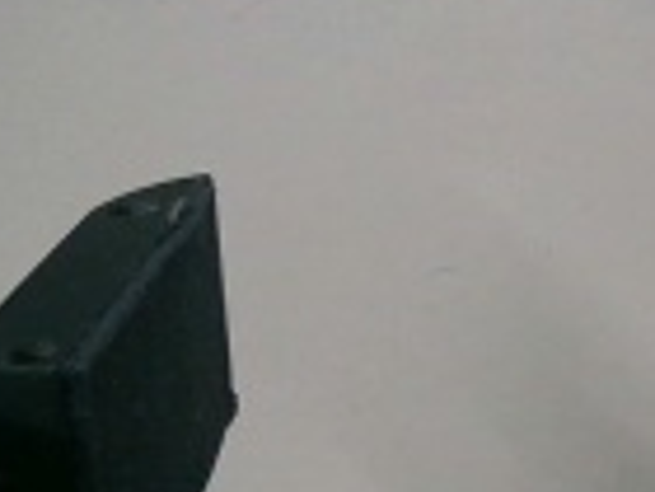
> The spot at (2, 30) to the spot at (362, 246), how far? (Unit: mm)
about 113 mm
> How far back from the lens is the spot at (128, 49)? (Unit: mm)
about 228 mm
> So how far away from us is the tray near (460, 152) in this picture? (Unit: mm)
about 185 mm
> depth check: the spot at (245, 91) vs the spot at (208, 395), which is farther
the spot at (245, 91)
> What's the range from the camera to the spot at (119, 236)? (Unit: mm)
about 93 mm
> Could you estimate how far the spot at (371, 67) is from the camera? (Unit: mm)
about 204 mm
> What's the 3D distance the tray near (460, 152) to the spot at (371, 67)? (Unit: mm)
about 30 mm
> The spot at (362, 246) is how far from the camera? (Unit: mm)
about 180 mm
